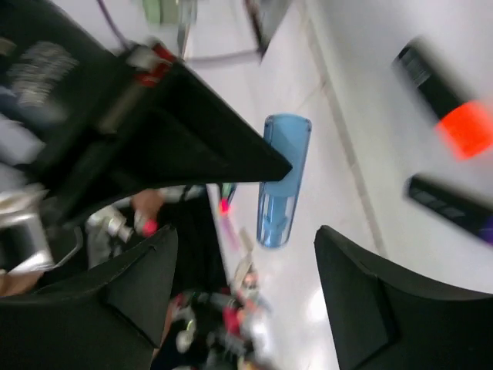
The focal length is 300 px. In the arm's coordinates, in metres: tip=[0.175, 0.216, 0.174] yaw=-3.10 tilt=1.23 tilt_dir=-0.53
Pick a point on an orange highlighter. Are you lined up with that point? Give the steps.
Orange highlighter: pixel (464, 125)
Spot straight below the gripper: (481, 185)
Gap right in the image ~ -0.012 m
Gap up in the image ~ 0.043 m
Image right, in the arm's axes = (cos(yaw), sin(yaw)) = (cos(-3.10), sin(-3.10)) = (-0.999, -0.042)
Image up, in the arm's axes = (-sin(yaw), cos(yaw)) = (0.042, -0.999)
Move = gap right * image right + gap up * image up = -0.012 * (-0.999, -0.042) + 0.043 * (0.042, -0.999) = (0.014, -0.042) m
Target = tip + move = (0.175, 0.216) + (0.014, -0.042) = (0.189, 0.174) m
Distance to move = sqrt(0.014**2 + (-0.042)**2) = 0.044 m
Lined up (within 0.02 m)? 0.044 >= 0.02, so no
